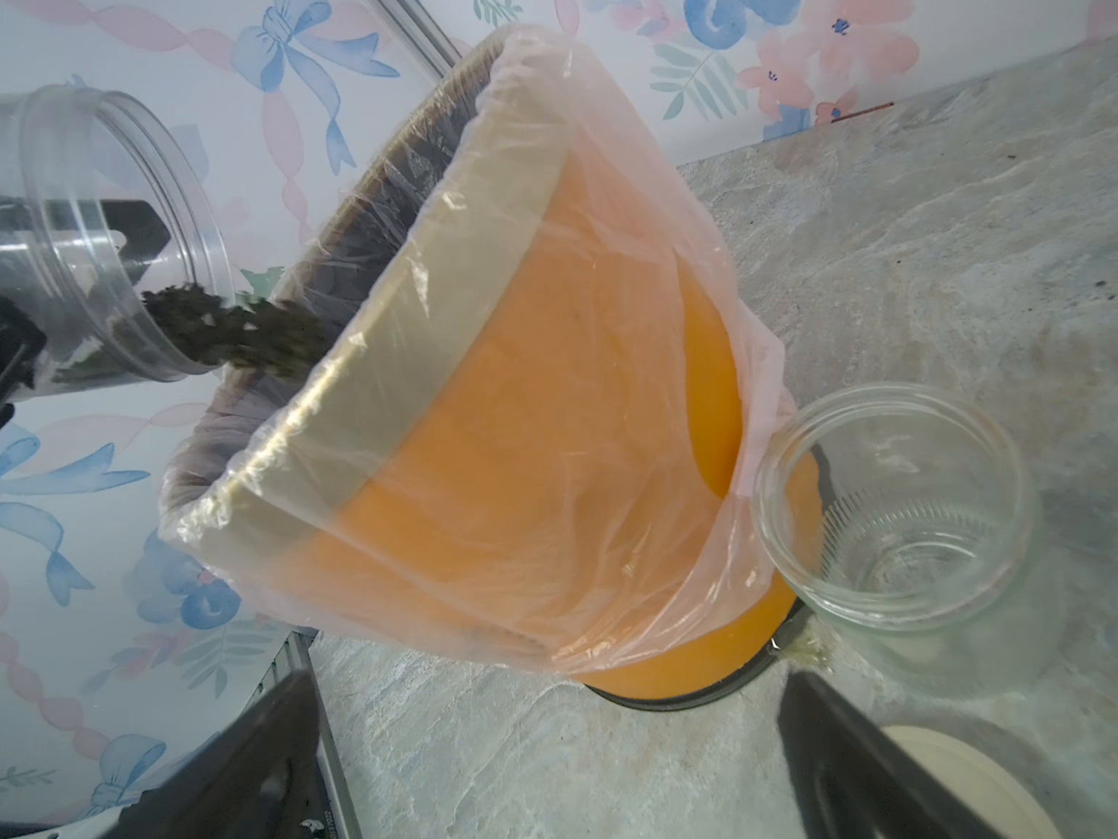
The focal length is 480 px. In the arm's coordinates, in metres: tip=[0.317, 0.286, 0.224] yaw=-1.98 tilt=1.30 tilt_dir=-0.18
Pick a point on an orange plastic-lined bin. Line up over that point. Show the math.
Orange plastic-lined bin: at (486, 499)
Spot straight below the gripper: (868, 821)
Error right in the picture ≈ -0.030 m
Error up in the picture ≈ 0.056 m
Picture right, in the arm's axes = (cos(yaw), sin(yaw)) = (cos(-1.98), sin(-1.98)) = (-0.398, -0.917)
Picture up, in the arm's axes = (-sin(yaw), cos(yaw)) = (0.917, -0.398)
Move = error right × picture right + error up × picture up = -0.030 × (-0.398, -0.917) + 0.056 × (0.917, -0.398) = (0.063, 0.005) m
New position = tip + move = (0.317, 0.286) + (0.063, 0.005) = (0.380, 0.291) m
Distance to move = √(0.063² + 0.005²) = 0.063 m
Lined up already (within 0.02 m)? 0.063 ≥ 0.02, so no
